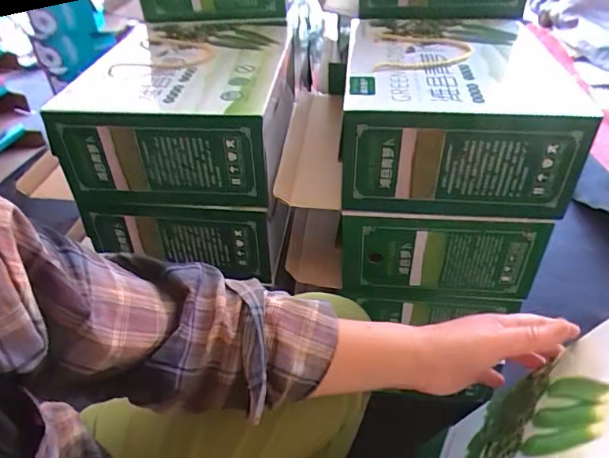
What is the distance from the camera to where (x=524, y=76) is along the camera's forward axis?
0.908m

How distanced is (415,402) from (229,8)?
764mm

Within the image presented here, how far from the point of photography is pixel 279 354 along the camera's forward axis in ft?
1.192

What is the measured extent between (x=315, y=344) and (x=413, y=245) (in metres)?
0.279

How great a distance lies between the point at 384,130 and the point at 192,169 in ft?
0.802

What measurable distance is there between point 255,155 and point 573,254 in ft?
2.982

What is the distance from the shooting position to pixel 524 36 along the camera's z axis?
77.9 centimetres

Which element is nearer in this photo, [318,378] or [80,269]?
[80,269]

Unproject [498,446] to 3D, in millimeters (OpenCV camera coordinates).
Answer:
(177, 199, 424)

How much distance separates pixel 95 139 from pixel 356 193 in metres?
0.330

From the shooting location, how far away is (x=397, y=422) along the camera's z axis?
79.3cm

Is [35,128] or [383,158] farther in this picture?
[35,128]

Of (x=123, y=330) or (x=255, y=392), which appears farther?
(x=255, y=392)

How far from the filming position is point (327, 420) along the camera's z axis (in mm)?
425

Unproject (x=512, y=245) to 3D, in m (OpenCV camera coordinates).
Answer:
(0.268, 0.022, 0.597)

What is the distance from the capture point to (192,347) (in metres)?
0.351

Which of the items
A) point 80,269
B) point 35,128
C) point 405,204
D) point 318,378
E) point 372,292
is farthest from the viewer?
point 35,128

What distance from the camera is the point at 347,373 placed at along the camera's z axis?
38.4 cm

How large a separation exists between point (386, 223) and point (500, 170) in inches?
5.84

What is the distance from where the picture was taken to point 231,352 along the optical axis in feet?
1.183

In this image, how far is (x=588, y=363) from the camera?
383mm

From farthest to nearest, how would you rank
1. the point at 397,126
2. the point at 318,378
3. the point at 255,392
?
the point at 397,126 > the point at 318,378 > the point at 255,392

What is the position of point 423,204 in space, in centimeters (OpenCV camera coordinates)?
(14.6, -3.1, 57.0)
